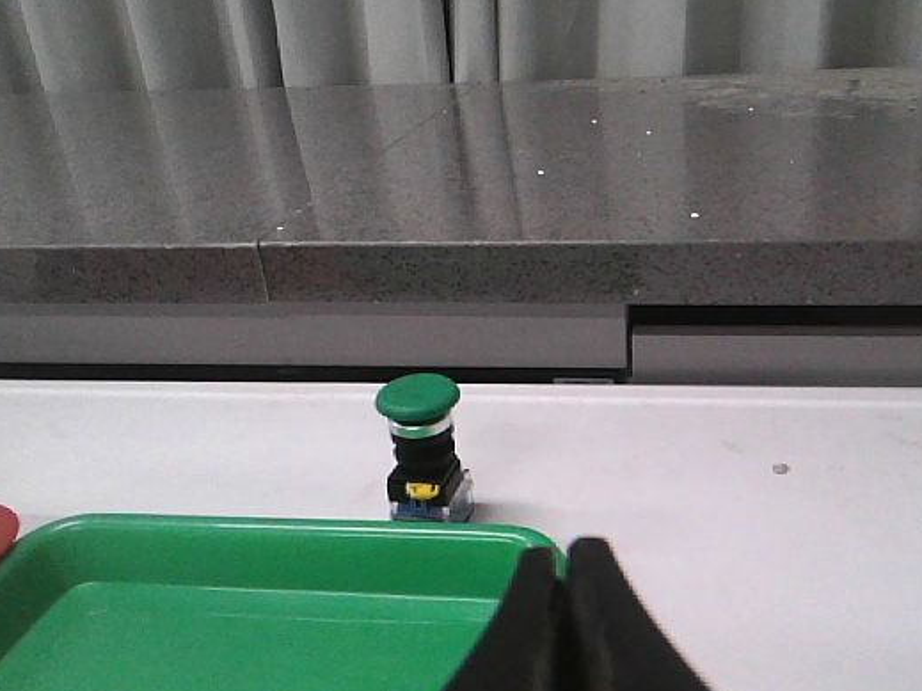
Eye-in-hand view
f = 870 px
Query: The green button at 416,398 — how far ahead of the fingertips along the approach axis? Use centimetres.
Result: 26.6
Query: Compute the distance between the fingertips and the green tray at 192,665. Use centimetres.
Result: 29.6
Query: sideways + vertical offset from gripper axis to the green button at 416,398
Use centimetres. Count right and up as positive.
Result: [-6.8, -7.9]
